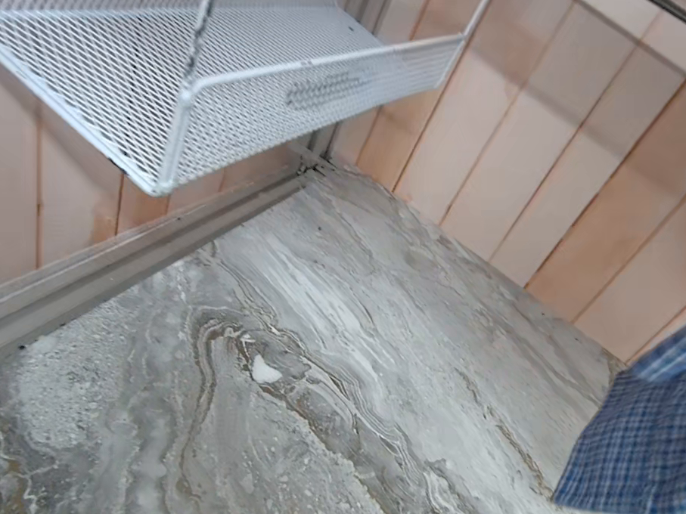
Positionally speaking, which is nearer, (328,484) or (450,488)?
(328,484)

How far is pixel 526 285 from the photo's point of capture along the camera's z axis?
569 millimetres

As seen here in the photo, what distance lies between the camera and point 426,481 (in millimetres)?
315

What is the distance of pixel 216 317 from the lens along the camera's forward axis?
352mm

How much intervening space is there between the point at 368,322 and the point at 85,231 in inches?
8.89

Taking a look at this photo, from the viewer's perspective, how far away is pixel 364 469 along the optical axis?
304 mm

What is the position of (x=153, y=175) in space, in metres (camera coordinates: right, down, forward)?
(-0.075, -0.029, 0.213)

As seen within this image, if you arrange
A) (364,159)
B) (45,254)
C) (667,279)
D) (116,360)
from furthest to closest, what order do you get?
(364,159), (667,279), (45,254), (116,360)

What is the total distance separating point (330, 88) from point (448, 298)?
0.807ft

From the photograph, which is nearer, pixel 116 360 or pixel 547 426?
pixel 116 360

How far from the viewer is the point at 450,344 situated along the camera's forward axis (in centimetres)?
42.5

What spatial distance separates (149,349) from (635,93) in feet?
1.50

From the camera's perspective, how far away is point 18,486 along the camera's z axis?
0.23 meters

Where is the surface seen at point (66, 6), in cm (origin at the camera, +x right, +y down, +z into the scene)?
(-13.5, -11.4, 27.6)

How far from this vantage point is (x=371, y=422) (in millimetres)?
334

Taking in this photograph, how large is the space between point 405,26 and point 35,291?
0.41 m

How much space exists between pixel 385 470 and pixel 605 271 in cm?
34.6

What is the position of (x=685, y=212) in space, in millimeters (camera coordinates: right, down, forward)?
(329, -38, 474)

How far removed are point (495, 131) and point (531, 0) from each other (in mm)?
112

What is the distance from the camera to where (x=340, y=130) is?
2.036 ft

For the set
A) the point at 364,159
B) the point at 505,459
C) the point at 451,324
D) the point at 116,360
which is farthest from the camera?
the point at 364,159

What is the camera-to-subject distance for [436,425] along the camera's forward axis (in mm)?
352

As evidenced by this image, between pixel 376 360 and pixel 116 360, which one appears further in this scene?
pixel 376 360
